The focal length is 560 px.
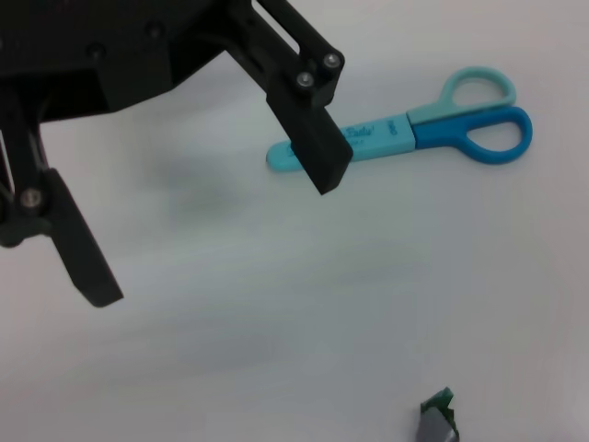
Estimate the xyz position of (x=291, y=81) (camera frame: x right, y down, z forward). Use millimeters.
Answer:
(-3, -39, 155)

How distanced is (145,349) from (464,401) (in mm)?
126

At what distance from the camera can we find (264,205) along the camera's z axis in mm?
254

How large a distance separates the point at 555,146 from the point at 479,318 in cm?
9.4

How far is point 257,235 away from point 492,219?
0.339 ft

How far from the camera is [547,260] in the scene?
234 mm

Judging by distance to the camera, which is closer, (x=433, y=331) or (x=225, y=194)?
(x=433, y=331)

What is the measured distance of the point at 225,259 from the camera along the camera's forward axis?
24.3 centimetres

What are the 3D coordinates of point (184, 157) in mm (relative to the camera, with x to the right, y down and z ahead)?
(-56, -32, 270)

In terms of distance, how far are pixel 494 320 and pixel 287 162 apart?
11.2cm

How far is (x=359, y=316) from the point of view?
227mm

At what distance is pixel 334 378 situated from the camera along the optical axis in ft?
0.710

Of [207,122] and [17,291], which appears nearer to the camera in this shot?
[17,291]

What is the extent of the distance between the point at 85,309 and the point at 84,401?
0.038m

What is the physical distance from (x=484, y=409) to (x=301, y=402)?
68mm

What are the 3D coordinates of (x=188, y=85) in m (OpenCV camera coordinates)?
(-0.058, -0.071, 0.291)

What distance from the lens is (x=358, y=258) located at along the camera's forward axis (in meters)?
0.239

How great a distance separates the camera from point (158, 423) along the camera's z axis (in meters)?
0.213

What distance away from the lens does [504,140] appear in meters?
0.261

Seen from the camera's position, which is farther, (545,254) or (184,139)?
(184,139)

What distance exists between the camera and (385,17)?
1.002ft
